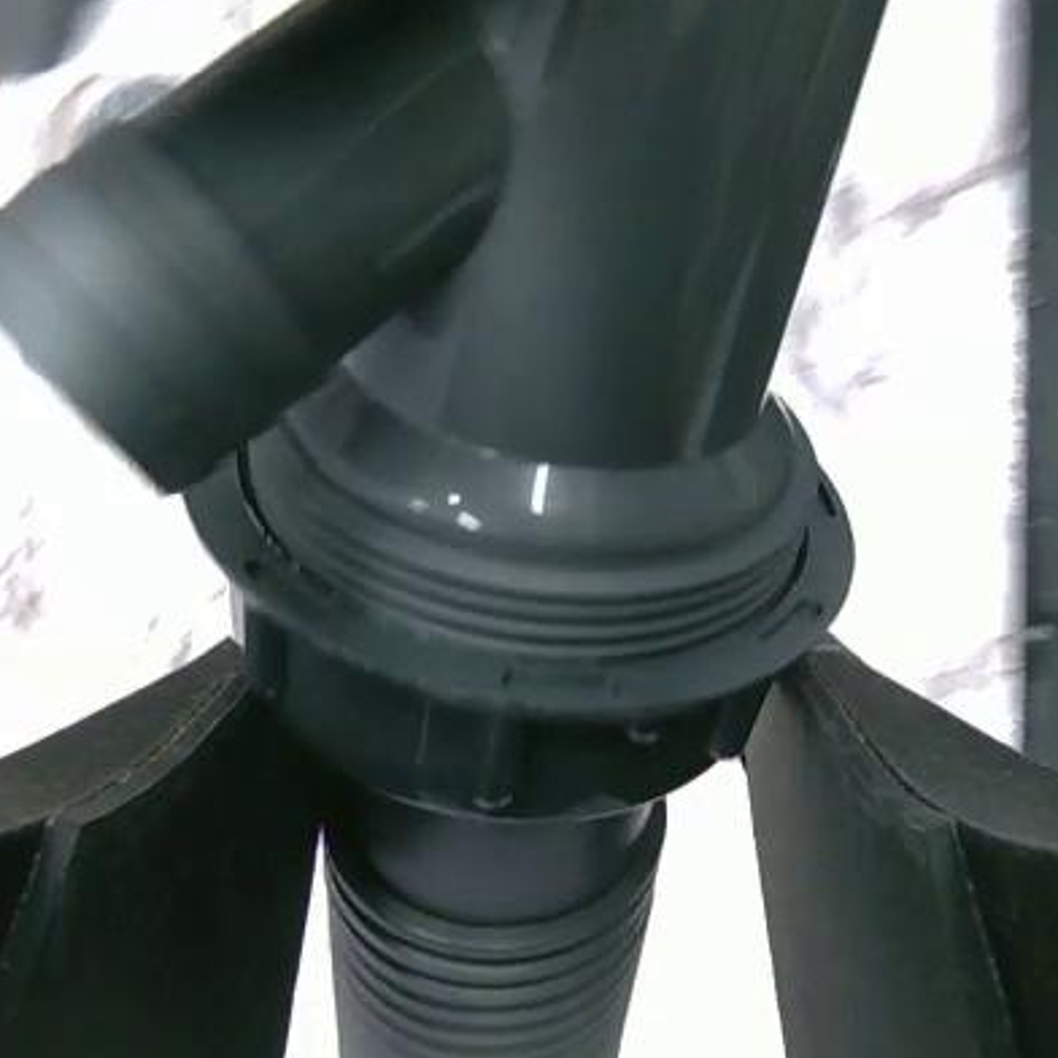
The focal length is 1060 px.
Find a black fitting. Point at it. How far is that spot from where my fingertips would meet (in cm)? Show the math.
Where the fingertips would meet: at (542, 607), depth ≈ 14.9 cm
Black fitting: at (187, 271), depth ≈ 6.8 cm
Forward = object depth − fingertip depth = 6.8 − 14.9 = -8.1 cm
Right of the fingertips ≈ -2.0 cm
Down from the fingertips ≈ -3.2 cm
Total distance = √(forward² + right² + down²) = √((-8.1)² + (-2.0)² + (-3.2)²) = 8.9 cm
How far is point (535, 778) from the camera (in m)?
0.10
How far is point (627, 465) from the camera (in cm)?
9.0
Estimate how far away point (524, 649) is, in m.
0.09
